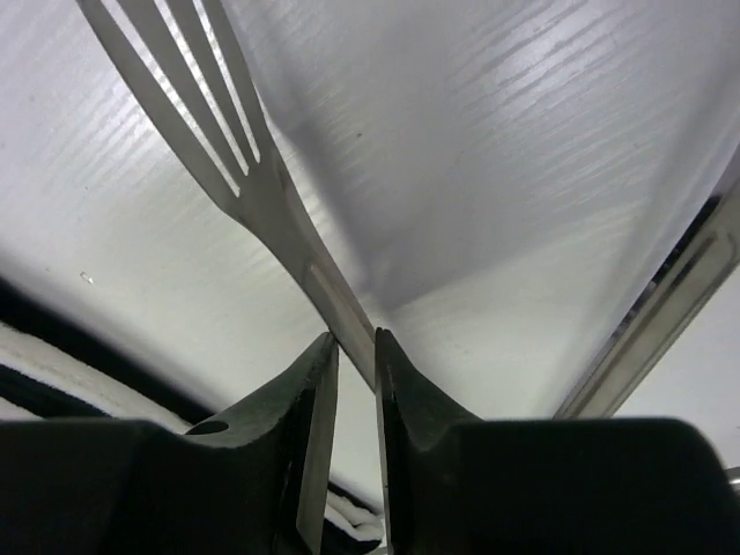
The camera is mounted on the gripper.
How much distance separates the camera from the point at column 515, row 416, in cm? 19.6
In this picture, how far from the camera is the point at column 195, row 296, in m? 0.161
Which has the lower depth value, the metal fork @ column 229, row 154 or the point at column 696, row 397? metal fork @ column 229, row 154
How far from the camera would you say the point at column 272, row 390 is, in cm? 9.3
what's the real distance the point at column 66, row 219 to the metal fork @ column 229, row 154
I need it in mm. 62
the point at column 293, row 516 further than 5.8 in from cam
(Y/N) N.
